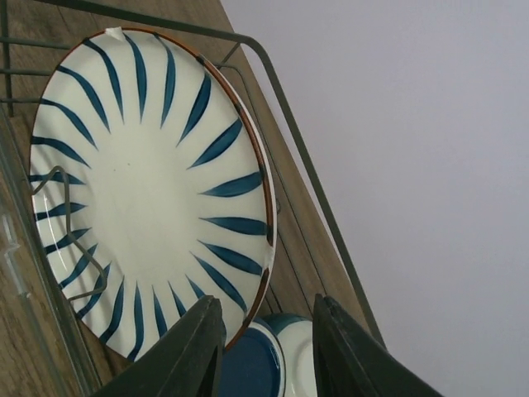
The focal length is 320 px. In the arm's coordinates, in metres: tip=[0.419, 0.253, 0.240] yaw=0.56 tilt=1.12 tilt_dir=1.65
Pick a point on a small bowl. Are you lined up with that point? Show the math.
Small bowl: at (293, 330)
Spot straight below the gripper: (63, 345)
Offset right in the picture ≈ 0.173 m
Offset up in the picture ≈ 0.019 m
Picture right, in the arm's axes = (cos(yaw), sin(yaw)) = (cos(0.56), sin(0.56)) = (0.847, 0.531)
Picture up, in the arm's axes = (-sin(yaw), cos(yaw)) = (-0.531, 0.847)
Move = offset right × picture right + offset up × picture up = 0.173 × (0.847, 0.531) + 0.019 × (-0.531, 0.847) = (0.136, 0.108) m
Target = tip + move = (0.419, 0.253) + (0.136, 0.108) = (0.555, 0.361) m
Length of the move = √(0.136² + 0.108²) = 0.174 m
Lined up (within 0.02 m)? 0.174 ≥ 0.02, so no
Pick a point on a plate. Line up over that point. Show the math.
Plate: at (153, 138)
Spot straight below the gripper: (63, 345)
Offset right in the picture ≈ -0.014 m, ignoring height (the point only appears right of the landing spot because of the viewpoint)
Offset up in the picture ≈ 0.106 m
Picture right, in the arm's axes = (cos(yaw), sin(yaw)) = (cos(0.56), sin(0.56)) = (0.847, 0.531)
Picture up, in the arm's axes = (-sin(yaw), cos(yaw)) = (-0.531, 0.847)
Move = offset right × picture right + offset up × picture up = -0.014 × (0.847, 0.531) + 0.106 × (-0.531, 0.847) = (-0.068, 0.082) m
Target = tip + move = (0.419, 0.253) + (-0.068, 0.082) = (0.351, 0.335) m
Length of the move = √((-0.068)² + 0.082²) = 0.107 m
Lined up already (within 0.02 m)? 0.107 ≥ 0.02, so no
